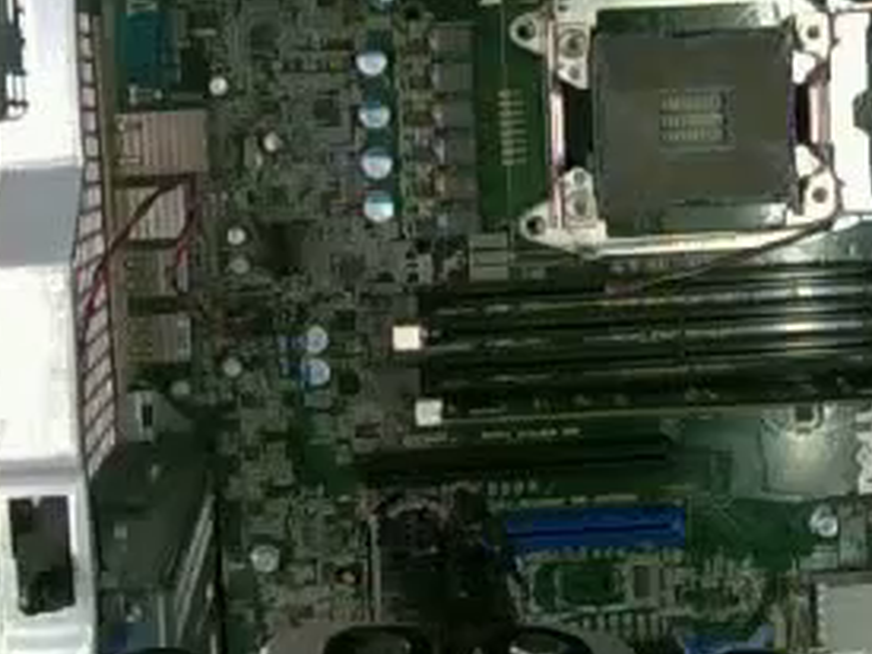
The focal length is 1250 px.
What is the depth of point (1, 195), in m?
0.217
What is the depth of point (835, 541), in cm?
36.4
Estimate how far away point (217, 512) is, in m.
0.360
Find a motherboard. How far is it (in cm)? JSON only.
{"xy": [629, 211], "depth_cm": 35.7}
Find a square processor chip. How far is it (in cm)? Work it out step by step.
Pixel: (692, 115)
Edges: (595, 130), (792, 124)
Size in the image = √((792 − 595)² + (130 − 124)²) = 197 px
True size ≈ 5.7 cm
Distance = focal length × true size / size in the image = 1250 × 5.7 / 197 = 36.2 cm
